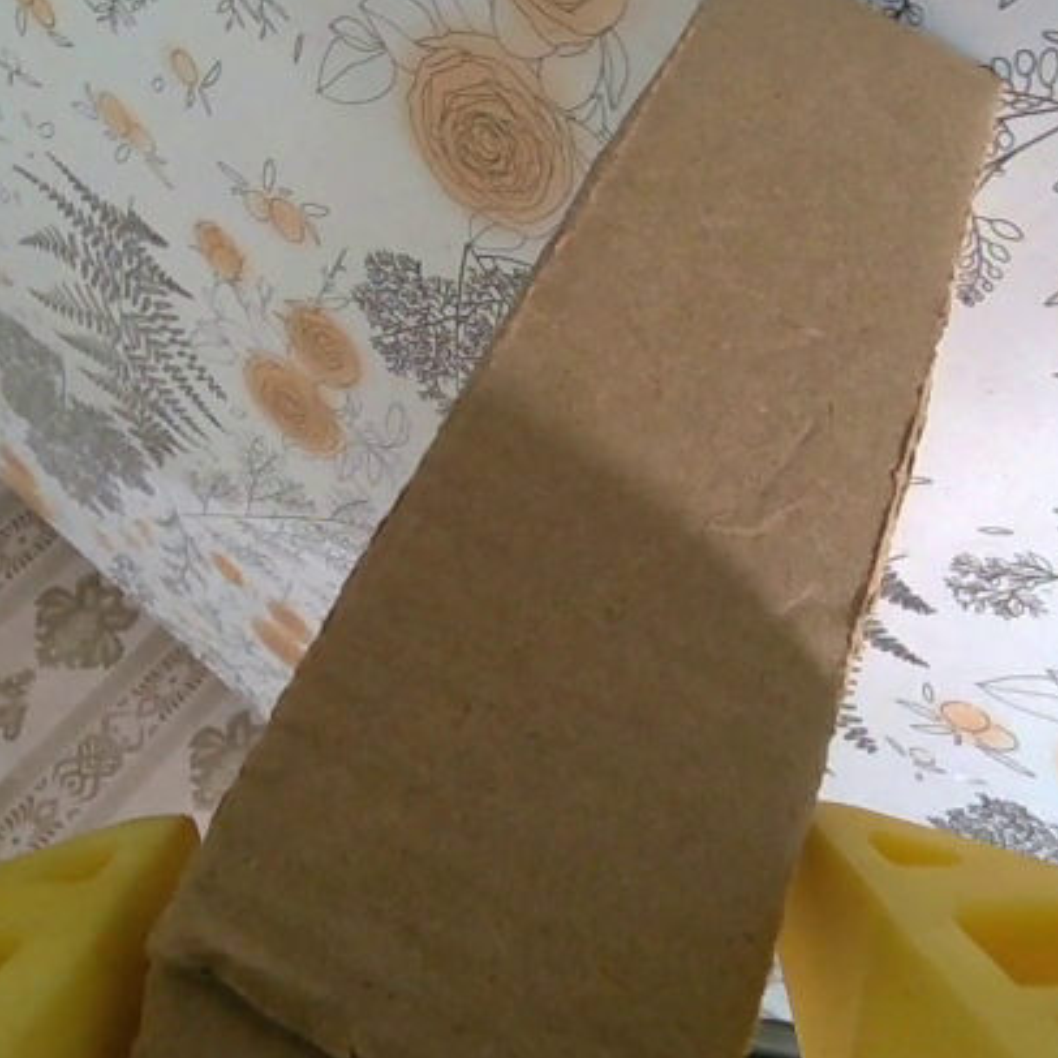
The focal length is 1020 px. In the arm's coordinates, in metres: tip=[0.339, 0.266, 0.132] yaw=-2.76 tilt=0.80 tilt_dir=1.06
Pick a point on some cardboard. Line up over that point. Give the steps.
Cardboard: pixel (655, 553)
Where the gripper would land: (975, 216)
Error right in the picture ≈ -0.001 m
Error up in the picture ≈ 0.023 m, after correcting for the viewing angle (in raw pixels, the point is below the landing spot)
Picture right, in the arm's axes = (cos(yaw), sin(yaw)) = (cos(-2.76), sin(-2.76)) = (-0.928, -0.372)
Picture up, in the arm's axes = (-sin(yaw), cos(yaw)) = (0.372, -0.928)
Move = error right × picture right + error up × picture up = -0.001 × (-0.928, -0.372) + 0.023 × (0.372, -0.928) = (0.009, -0.021) m
Goal = tip + move = (0.339, 0.266) + (0.009, -0.021) = (0.348, 0.245) m
Length of the move = √(0.009² + (-0.021)²) = 0.023 m
Lined up already (within 0.02 m)? 0.023 ≥ 0.02, so no
